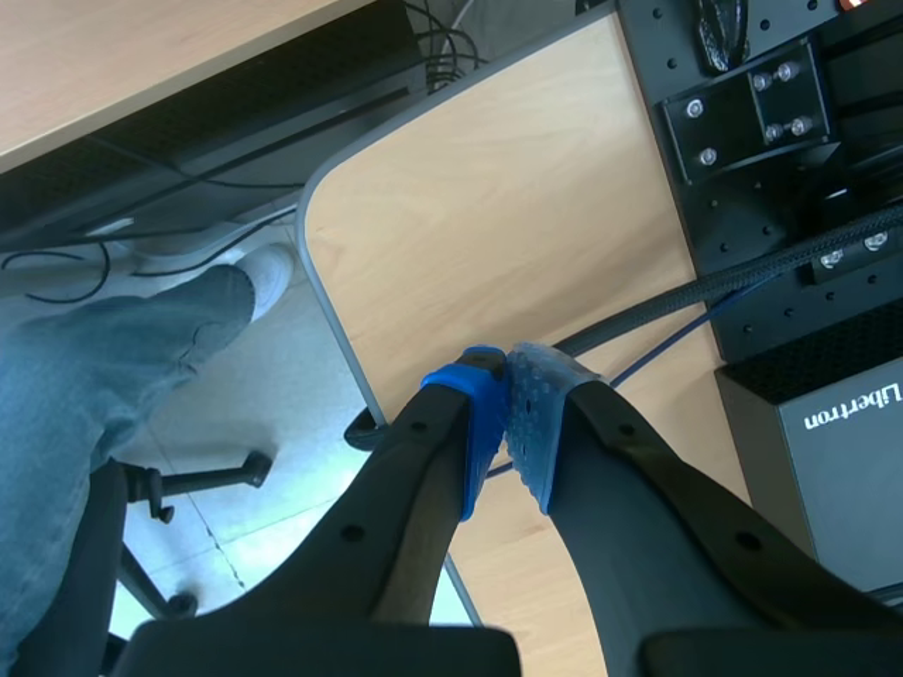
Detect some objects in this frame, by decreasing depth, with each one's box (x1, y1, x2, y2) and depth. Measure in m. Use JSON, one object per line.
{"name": "black perforated metal plate", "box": [619, 0, 903, 362], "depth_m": 0.366}
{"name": "wooden desk", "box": [299, 14, 745, 677], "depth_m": 0.364}
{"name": "wooden desk", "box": [0, 0, 370, 172], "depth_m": 0.347}
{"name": "black cable", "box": [554, 205, 903, 357], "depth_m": 0.336}
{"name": "black power supply box", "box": [717, 302, 903, 591], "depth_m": 0.323}

